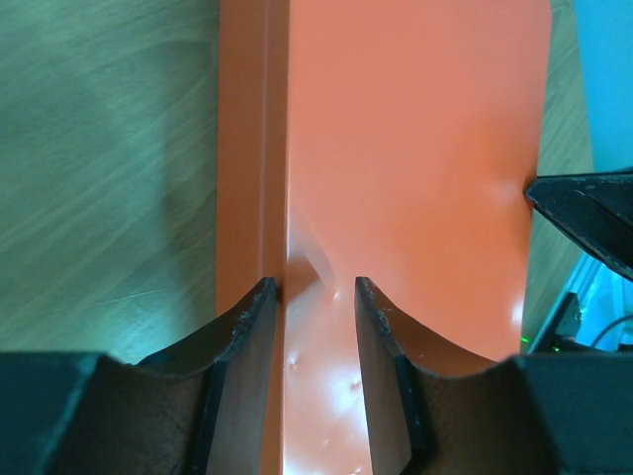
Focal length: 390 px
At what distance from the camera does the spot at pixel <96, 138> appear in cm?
16.5
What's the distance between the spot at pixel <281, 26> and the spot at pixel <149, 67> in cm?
6.7
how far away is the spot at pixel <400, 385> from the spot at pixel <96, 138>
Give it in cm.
16.1
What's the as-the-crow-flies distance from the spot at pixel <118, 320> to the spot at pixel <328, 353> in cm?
9.9
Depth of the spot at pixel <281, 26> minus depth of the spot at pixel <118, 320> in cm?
-2.8
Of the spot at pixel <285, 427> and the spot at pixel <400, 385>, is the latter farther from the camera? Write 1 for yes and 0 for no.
0
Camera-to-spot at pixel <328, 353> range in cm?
16.5
